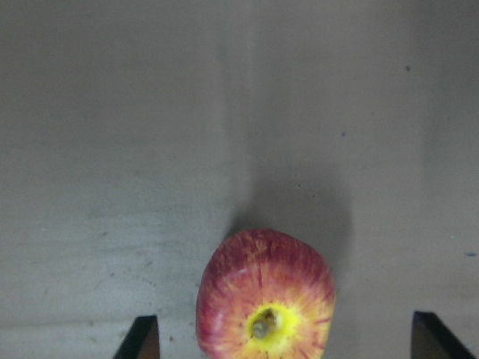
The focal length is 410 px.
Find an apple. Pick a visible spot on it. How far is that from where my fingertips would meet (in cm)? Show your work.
Where the fingertips would meet: at (283, 327), depth ≈ 16.0 cm
Apple: at (266, 297), depth ≈ 17.3 cm
Forward = object depth − fingertip depth = 17.3 − 16.0 = 1.3 cm
Right of the fingertips ≈ -0.6 cm
Down from the fingertips ≈ -0.7 cm
Straight-line distance = √(forward² + right² + down²) = √(1.3² + (-0.6)² + (-0.7)²) = 1.6 cm
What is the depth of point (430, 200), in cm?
23.0
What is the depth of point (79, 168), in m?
0.221
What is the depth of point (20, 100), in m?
0.215
